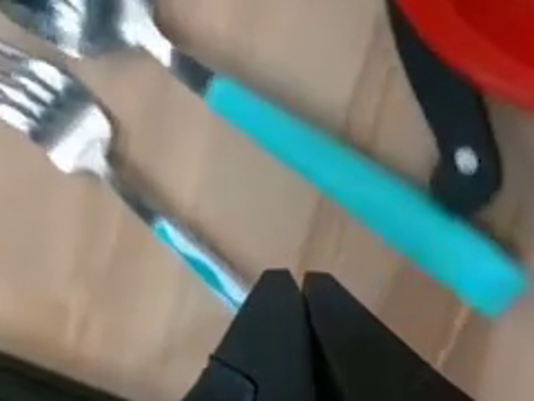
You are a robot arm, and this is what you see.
<question>After a vertical flip of this frame, where would the teal handle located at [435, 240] appear: right or left?</question>
<answer>right</answer>
<question>Suppose a robot drags the teal handle a little to the right. Relative to the image, is that away from the centre or toward the centre?</question>
<answer>away from the centre</answer>
